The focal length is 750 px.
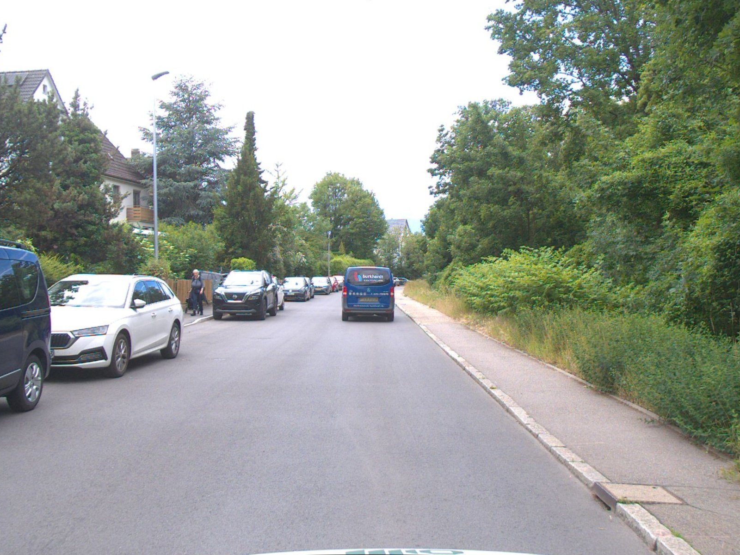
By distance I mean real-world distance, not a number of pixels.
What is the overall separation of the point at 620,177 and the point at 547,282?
10.5 ft

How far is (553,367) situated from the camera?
40.4 feet

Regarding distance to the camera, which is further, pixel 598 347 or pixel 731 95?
pixel 731 95

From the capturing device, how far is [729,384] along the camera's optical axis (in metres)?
6.54

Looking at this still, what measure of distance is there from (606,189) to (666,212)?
4.60ft

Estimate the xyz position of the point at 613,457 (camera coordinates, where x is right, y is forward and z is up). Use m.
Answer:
(2.09, 6.42, -1.47)

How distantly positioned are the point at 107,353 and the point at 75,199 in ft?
48.5

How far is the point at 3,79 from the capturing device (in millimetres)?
13909

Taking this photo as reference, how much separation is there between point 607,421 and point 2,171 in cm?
1270

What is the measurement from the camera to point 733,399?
6590 millimetres

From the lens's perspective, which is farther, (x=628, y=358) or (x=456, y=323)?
(x=456, y=323)

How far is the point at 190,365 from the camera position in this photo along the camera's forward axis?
1289 centimetres

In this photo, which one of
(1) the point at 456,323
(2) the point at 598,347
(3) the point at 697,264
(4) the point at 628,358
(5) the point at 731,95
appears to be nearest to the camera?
(4) the point at 628,358

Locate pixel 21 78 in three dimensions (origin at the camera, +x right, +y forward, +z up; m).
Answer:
(-6.57, 14.02, 3.57)

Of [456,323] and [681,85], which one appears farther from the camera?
[456,323]

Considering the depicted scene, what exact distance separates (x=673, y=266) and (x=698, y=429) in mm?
9048

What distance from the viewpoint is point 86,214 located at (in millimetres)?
24497

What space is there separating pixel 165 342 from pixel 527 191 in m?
25.0

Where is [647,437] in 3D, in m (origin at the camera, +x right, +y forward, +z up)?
(2.62, 7.08, -1.44)

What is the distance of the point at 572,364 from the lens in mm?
11712

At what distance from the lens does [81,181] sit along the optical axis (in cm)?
2507

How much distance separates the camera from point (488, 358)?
13.9m

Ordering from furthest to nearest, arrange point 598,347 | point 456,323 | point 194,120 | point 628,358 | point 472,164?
point 194,120 → point 472,164 → point 456,323 → point 598,347 → point 628,358
